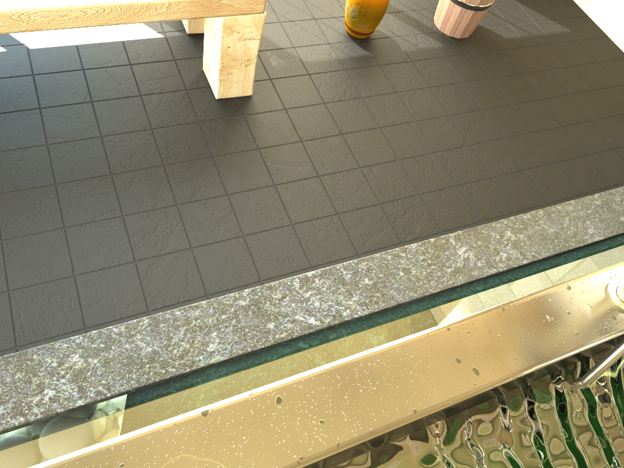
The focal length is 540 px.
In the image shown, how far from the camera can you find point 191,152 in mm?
1719

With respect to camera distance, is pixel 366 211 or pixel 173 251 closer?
pixel 173 251

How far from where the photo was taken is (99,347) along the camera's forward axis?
4.09 ft

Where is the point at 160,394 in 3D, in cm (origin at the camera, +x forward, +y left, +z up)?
(128, 36, -40)

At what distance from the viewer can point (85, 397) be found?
1.18m

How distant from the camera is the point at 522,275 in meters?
1.69

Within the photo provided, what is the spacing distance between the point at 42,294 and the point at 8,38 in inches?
39.3

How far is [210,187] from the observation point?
166 centimetres

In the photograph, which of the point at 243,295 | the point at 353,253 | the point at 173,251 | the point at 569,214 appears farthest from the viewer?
the point at 569,214

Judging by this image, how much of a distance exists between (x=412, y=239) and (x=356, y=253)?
200mm

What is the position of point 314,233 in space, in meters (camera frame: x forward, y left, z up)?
(1.64, -0.01, -0.02)

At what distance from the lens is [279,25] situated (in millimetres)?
2164

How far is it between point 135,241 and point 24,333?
1.17 ft

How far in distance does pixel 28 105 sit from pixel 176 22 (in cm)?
65

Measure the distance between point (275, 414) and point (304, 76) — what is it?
163cm

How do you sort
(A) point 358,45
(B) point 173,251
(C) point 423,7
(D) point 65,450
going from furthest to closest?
(C) point 423,7 → (A) point 358,45 → (B) point 173,251 → (D) point 65,450

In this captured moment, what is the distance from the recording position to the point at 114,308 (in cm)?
139

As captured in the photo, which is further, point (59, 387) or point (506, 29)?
point (506, 29)

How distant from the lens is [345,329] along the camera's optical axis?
1.47 metres

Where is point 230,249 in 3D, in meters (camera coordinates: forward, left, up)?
(1.55, 0.23, -0.07)

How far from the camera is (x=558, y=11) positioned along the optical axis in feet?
8.71

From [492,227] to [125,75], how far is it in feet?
4.32
